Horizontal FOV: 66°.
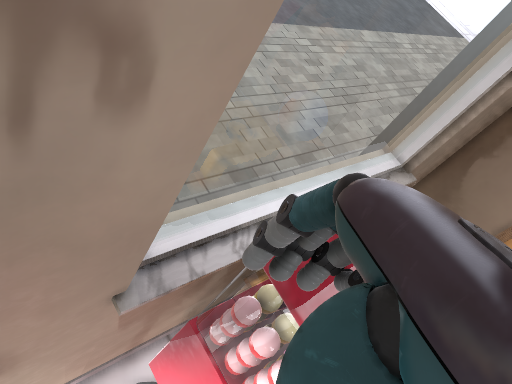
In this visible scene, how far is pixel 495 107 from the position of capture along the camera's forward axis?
1529mm

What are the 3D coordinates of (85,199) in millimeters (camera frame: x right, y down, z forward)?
(-204, 9, 469)

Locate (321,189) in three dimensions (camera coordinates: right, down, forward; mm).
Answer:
(26, -1, 156)

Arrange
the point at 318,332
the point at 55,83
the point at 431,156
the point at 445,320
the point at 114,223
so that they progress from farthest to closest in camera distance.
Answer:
the point at 431,156
the point at 114,223
the point at 55,83
the point at 318,332
the point at 445,320

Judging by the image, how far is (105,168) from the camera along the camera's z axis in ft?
1.441

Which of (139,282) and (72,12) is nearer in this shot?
(72,12)

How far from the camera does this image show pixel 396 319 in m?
0.089

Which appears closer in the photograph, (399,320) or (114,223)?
(399,320)

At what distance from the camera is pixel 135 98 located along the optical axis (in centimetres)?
37.3

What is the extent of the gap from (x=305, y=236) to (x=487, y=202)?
205.4cm

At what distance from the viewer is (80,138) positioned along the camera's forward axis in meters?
0.376

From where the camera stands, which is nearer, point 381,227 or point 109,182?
point 381,227

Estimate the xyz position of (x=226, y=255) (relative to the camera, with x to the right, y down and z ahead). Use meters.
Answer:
(-0.077, 0.166, 1.028)

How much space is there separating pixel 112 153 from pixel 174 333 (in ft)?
4.674

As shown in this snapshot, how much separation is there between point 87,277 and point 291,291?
1.292 ft

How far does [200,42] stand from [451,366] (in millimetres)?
344

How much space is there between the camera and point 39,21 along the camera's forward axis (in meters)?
0.261

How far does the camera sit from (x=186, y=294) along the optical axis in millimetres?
1234

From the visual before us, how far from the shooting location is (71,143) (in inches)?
14.77

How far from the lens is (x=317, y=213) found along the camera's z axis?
15.6 cm

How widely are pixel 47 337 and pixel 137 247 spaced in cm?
33.9

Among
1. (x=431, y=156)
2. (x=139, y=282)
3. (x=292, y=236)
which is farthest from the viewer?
(x=431, y=156)

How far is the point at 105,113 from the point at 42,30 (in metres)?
0.106
